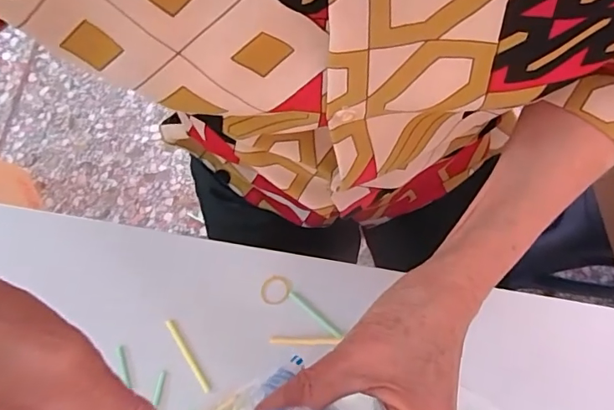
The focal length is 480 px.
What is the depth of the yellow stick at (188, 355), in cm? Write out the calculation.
Edge pixels: (168, 319), (209, 393)
Physical size: about 6.3 cm
Size in the image = sqrt((209 - 168)^2 + (393 - 319)^2) = 85 px
Depth = focal length * physical size / size in the image = 480 * 6.3 / 85 = 35.6 cm
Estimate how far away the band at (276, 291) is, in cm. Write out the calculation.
Edge pixels: (260, 289), (291, 289)
Physical size: about 2.4 cm
Size in the image = 291 - 260 = 31 px
Depth = focal length * physical size / size in the image = 480 * 2.4 / 31 = 37.2 cm
